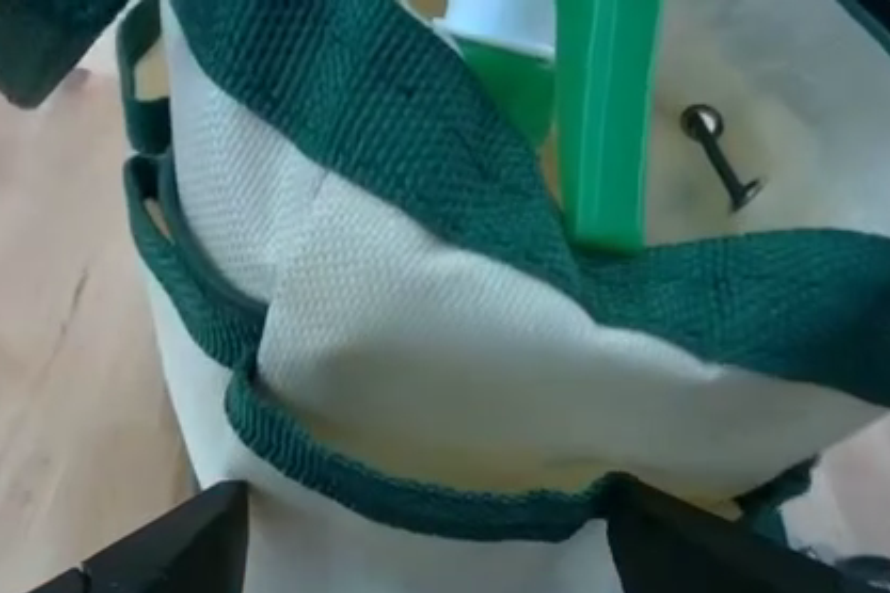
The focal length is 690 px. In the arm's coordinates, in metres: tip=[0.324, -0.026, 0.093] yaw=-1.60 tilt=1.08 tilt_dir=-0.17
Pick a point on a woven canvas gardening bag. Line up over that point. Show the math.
Woven canvas gardening bag: pixel (434, 365)
Where the gripper would land: (434, 510)
Gap right in the image ≈ -0.011 m
Gap up in the image ≈ 0.000 m
Image right, in the arm's axes = (cos(yaw), sin(yaw)) = (cos(-1.60), sin(-1.60)) = (-0.029, -1.000)
Image up, in the arm's axes = (-sin(yaw), cos(yaw)) = (1.000, -0.029)
Move = gap right × image right + gap up × image up = -0.011 × (-0.029, -1.000) + 0.000 × (1.000, -0.029) = (0.000, 0.011) m
Goal = tip + move = (0.324, -0.026) + (0.000, 0.011) = (0.324, -0.015) m
Distance to move = √(0.000² + 0.011²) = 0.011 m
Lined up before moving (within 0.02 m)? 0.011 < 0.02, so yes
